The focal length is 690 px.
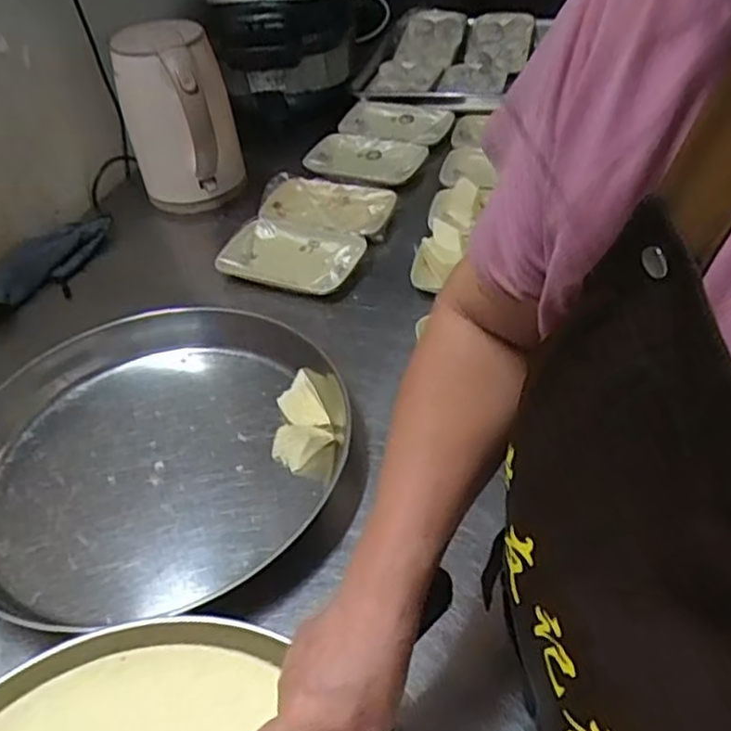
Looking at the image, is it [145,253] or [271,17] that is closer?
[145,253]

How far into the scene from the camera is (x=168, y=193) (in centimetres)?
114.1

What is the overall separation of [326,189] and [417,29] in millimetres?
577

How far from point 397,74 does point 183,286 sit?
64.5 centimetres

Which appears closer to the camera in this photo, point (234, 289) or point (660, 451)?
point (660, 451)

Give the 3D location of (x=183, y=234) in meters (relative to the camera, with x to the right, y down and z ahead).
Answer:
(-0.279, -0.201, 1.068)

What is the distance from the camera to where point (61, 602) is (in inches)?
23.96

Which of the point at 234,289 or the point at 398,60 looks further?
the point at 398,60

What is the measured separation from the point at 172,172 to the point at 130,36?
20.9 centimetres

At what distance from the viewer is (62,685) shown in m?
0.51

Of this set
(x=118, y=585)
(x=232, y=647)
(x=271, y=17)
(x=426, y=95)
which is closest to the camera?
(x=232, y=647)

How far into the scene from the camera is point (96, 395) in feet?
2.63

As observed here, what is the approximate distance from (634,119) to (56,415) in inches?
28.12

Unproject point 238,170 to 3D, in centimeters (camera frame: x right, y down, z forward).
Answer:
(-19.6, -30.2, 107.7)

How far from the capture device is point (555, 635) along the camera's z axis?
1.023 feet

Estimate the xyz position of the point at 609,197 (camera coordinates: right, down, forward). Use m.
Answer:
(0.092, -0.064, 0.260)

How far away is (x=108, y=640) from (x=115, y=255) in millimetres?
644

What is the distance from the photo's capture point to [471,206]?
0.97 metres

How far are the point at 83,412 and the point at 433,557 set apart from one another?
0.52m

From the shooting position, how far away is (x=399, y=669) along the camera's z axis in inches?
16.00

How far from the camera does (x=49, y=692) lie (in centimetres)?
50.6

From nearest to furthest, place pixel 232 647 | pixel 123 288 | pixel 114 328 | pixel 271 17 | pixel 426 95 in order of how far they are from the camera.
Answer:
pixel 232 647 < pixel 114 328 < pixel 123 288 < pixel 271 17 < pixel 426 95

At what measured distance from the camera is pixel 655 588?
0.26 meters
